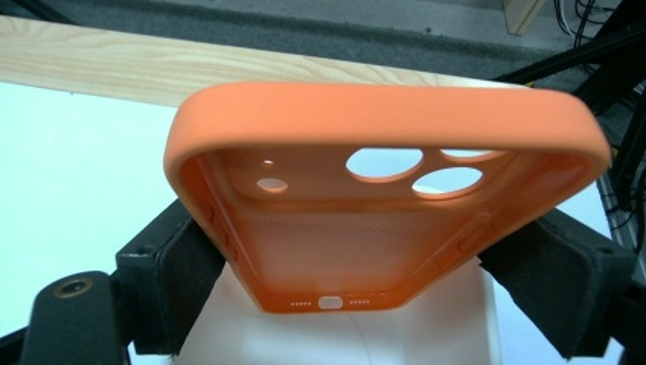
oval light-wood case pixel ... not in the image
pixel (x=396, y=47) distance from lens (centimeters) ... 121.5
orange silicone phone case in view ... yes
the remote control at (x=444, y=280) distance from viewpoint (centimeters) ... no remote control in view
